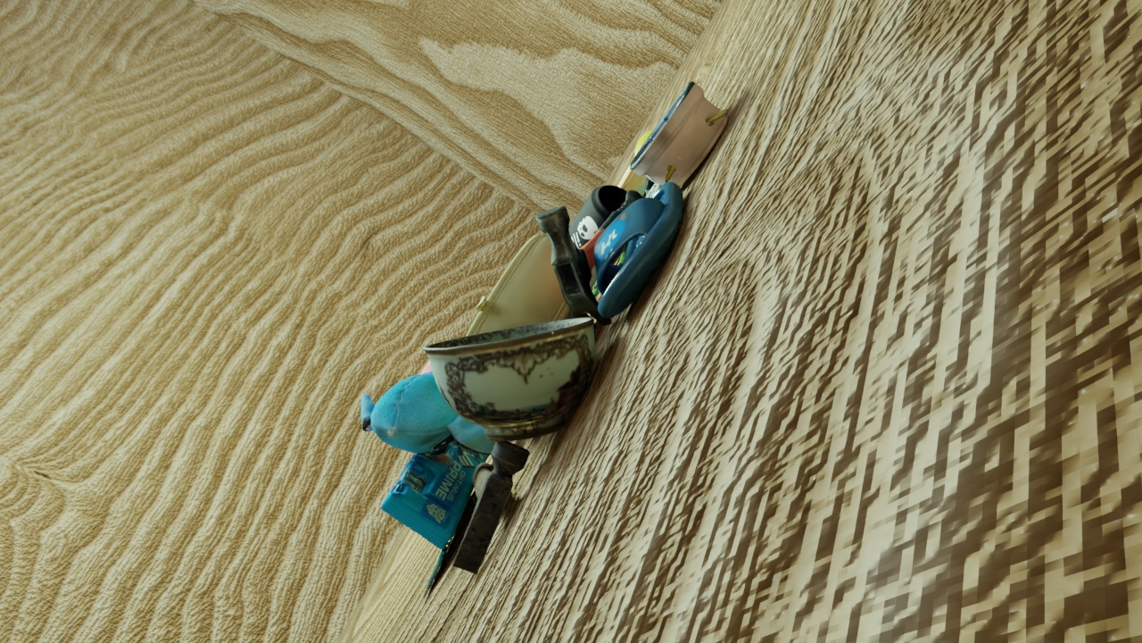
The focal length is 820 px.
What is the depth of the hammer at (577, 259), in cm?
92.9
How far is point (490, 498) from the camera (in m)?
0.87
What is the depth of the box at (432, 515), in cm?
107.6
